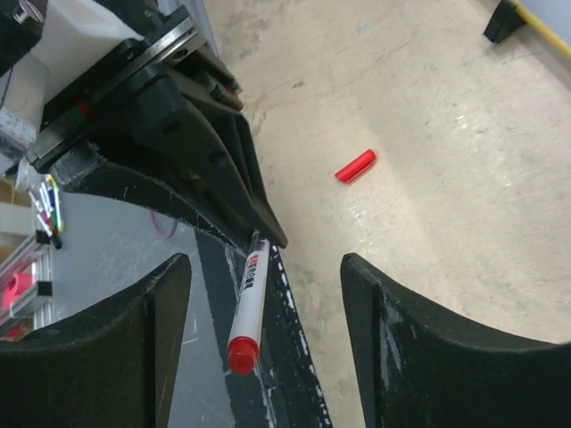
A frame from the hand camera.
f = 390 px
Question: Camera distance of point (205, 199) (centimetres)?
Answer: Approximately 18.3 centimetres.

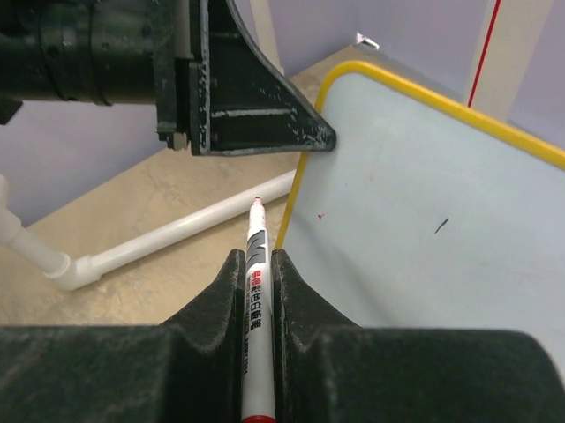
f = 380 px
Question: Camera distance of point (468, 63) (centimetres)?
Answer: Approximately 56.4 centimetres.

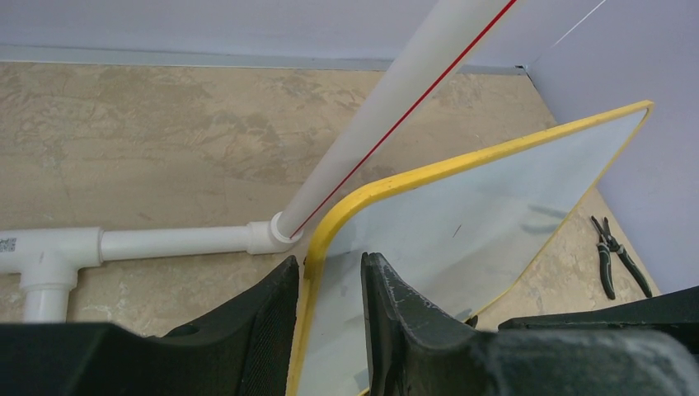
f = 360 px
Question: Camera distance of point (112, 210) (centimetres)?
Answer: Approximately 33.3 centimetres.

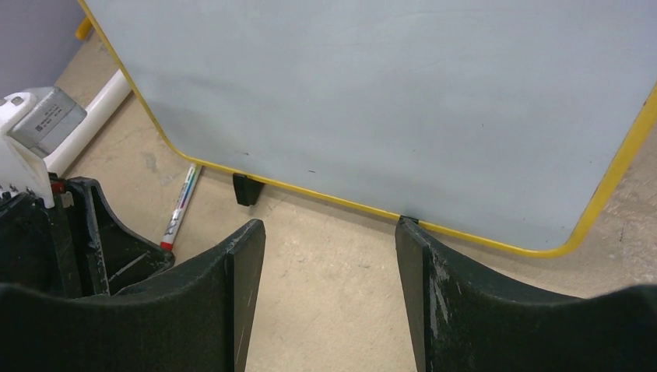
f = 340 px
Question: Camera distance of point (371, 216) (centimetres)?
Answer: Approximately 27.5 centimetres.

